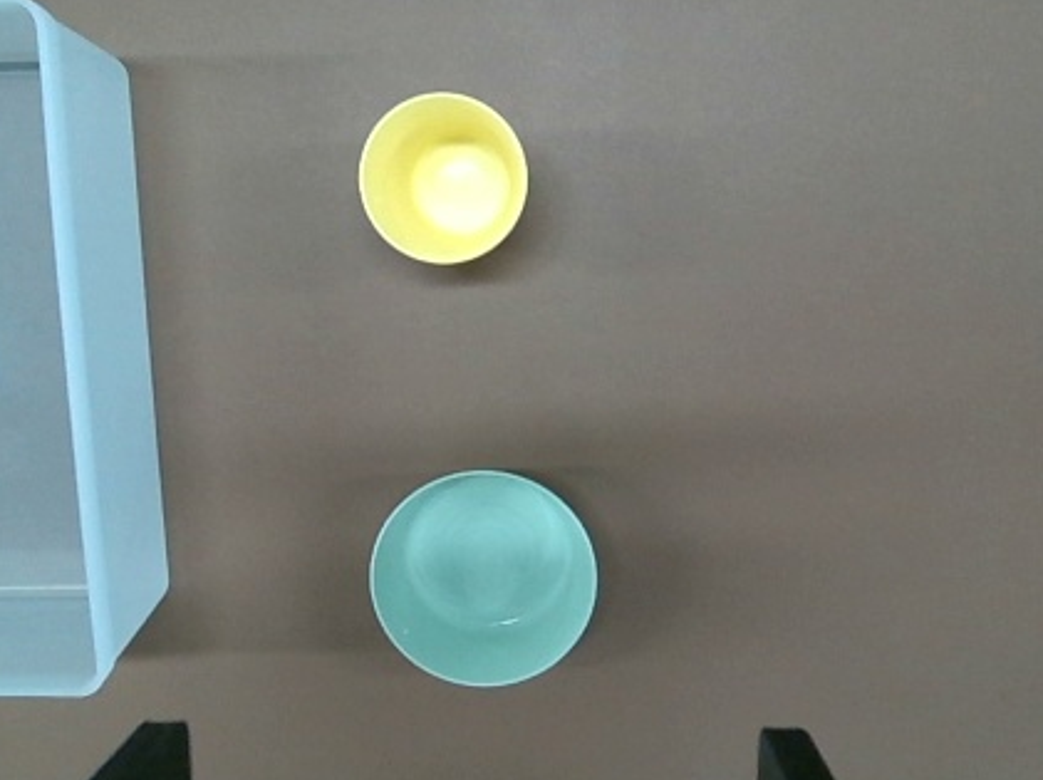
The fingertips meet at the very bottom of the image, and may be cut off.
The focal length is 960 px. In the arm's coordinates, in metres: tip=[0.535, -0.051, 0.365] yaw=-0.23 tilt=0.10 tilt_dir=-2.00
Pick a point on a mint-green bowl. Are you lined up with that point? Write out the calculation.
Mint-green bowl: at (486, 568)
Spot straight below the gripper: (534, 367)
Gap right in the picture ≈ -0.030 m
Gap up in the picture ≈ -0.116 m
Picture right, in the arm's axes = (cos(yaw), sin(yaw)) = (cos(-0.23), sin(-0.23)) = (0.974, -0.228)
Picture up, in the arm's axes = (-sin(yaw), cos(yaw)) = (0.228, 0.974)
Move = gap right · picture right + gap up · picture up = -0.030 · (0.974, -0.228) + (-0.116) · (0.228, 0.974) = (-0.056, -0.106) m
New position = tip + move = (0.535, -0.051) + (-0.056, -0.106) = (0.479, -0.157) m
Length of the move = √((-0.056)² + (-0.106)²) = 0.120 m
Lined up (within 0.02 m)? 0.120 ≥ 0.02, so no
